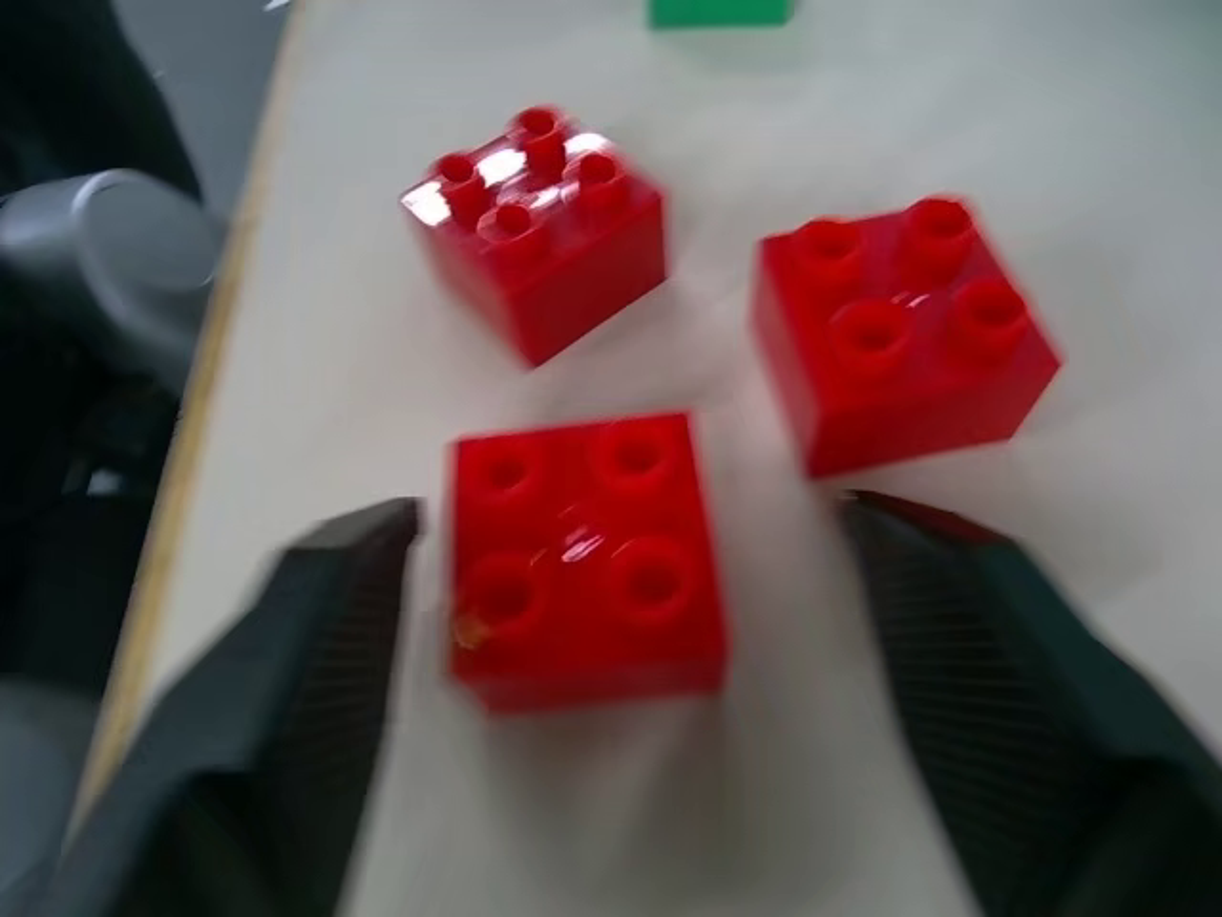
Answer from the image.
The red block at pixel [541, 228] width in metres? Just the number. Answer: 0.037
